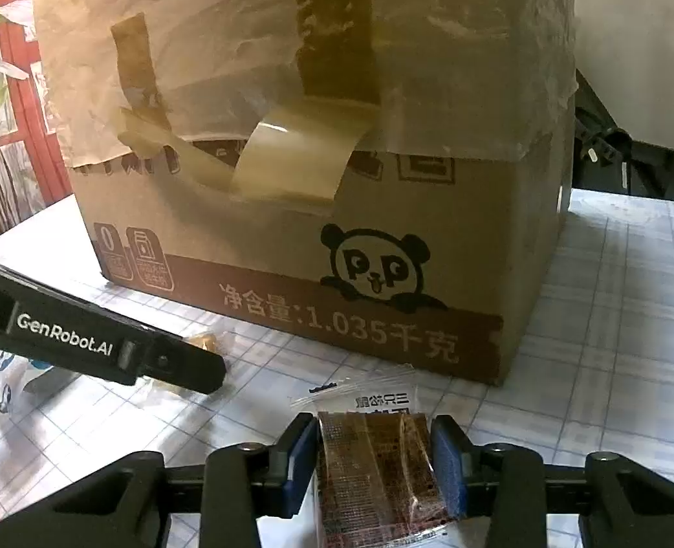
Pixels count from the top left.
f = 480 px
Q1. I'd like the distance from the camera to point (505, 148). [mm]
A1. approx. 142mm

Q2. Less than 40mm from the camera: is that where point (621, 477) is?
A2. no

Q3. Point (319, 365) is how far from the camera in mm?
A3. approx. 223mm

Q4. Between point (497, 32) and point (580, 230), what's closest to the camera?
A4. point (497, 32)

Q5. What's farther from the viewpoint: point (360, 513) or point (180, 203)?
A5. point (180, 203)

Q6. Please compute the straight-line distance between point (360, 513) and point (319, 365). [mm]
A6. approx. 104mm

